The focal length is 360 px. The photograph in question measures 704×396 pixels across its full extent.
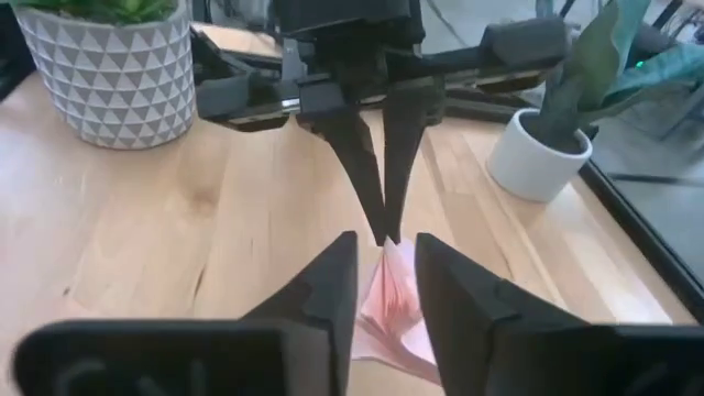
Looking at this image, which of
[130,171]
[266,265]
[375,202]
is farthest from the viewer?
[130,171]

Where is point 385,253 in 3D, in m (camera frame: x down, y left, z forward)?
(0.029, -0.018, 0.182)

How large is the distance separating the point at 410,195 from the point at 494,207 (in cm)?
10.3

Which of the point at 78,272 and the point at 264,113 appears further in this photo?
the point at 78,272

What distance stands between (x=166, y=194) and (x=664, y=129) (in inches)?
138.23

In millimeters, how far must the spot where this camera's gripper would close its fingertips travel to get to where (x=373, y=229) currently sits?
81

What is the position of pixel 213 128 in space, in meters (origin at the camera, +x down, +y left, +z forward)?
(-0.078, 0.158, 0.413)

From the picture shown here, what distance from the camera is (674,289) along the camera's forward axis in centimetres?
38.2

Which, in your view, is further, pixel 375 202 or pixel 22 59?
pixel 22 59

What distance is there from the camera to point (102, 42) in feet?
0.921

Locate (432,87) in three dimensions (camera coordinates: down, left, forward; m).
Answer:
(-0.053, -0.040, 0.175)

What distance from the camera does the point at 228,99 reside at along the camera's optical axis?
187 millimetres

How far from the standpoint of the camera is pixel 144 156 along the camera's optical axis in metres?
0.359

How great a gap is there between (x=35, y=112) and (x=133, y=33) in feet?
0.588

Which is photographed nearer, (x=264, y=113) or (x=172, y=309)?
(x=264, y=113)

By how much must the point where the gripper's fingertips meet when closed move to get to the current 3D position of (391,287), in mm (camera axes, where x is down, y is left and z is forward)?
(22, -7, 51)

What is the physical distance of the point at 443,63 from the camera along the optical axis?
17.5 cm

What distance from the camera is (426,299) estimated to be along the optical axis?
9.5cm

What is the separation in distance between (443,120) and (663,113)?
3206mm

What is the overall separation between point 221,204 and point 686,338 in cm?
34.1

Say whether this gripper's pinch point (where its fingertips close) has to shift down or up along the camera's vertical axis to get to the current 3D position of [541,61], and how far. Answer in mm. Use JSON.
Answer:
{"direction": "up", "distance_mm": 78}

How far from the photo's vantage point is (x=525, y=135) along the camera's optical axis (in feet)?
1.346

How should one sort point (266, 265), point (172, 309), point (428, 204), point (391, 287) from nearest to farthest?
1. point (391, 287)
2. point (172, 309)
3. point (266, 265)
4. point (428, 204)

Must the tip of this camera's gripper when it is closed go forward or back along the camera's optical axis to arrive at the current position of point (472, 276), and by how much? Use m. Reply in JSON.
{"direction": "back", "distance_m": 0.031}

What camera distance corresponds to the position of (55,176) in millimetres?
320

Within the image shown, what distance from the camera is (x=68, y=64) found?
0.289 m

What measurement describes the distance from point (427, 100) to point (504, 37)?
0.042 meters
